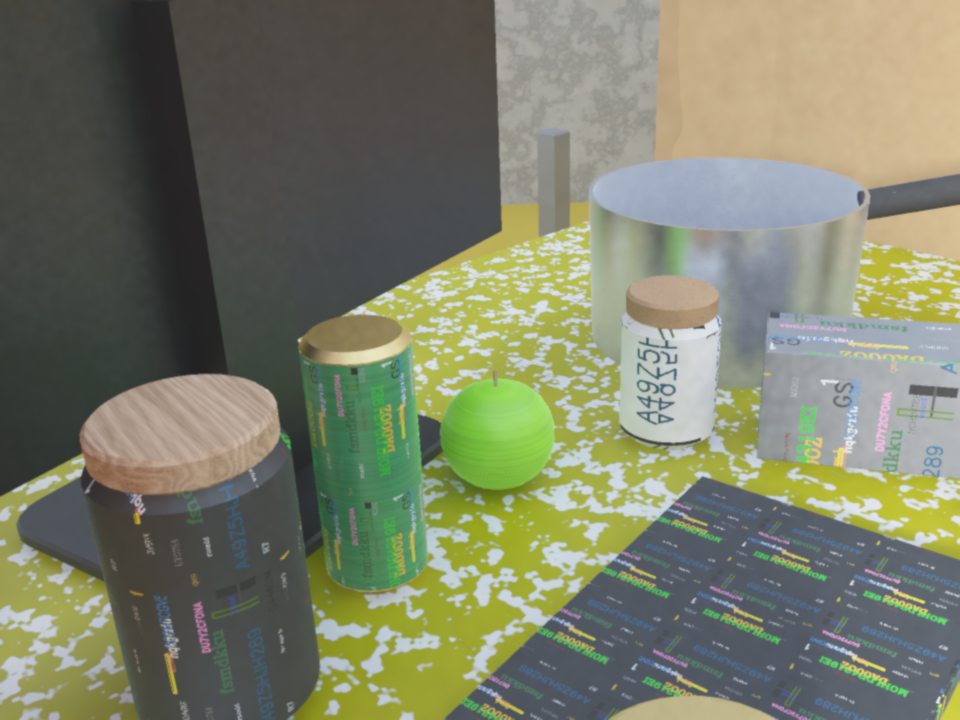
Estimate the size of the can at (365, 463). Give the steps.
Physical size ~ 13.9 cm
Edges: (352, 315), (377, 592)
Apparent size = sqrt((377 - 352)**2 + (592 - 315)**2) = 278 px
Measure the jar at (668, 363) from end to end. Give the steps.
Physical size ~ 10.6 cm
Edges: (663, 448), (674, 276)
Apparent size = sqrt((674 - 663)**2 + (448 - 276)**2) = 172 px
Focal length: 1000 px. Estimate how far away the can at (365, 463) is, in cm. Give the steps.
Distance from the camera = focal length * physical size / apparent size = 1000 * 13.9 / 278 = 50.0 cm
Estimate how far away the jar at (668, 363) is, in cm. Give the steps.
Distance from the camera = focal length * physical size / apparent size = 1000 * 10.6 / 172 = 61.6 cm
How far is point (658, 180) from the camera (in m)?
0.824
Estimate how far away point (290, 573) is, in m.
0.404
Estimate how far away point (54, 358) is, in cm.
47.0
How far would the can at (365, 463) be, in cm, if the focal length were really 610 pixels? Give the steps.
Distance from the camera = focal length * physical size / apparent size = 610 * 13.9 / 278 = 30.5 cm
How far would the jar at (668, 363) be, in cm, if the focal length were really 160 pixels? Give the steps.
Distance from the camera = focal length * physical size / apparent size = 160 * 10.6 / 172 = 9.9 cm
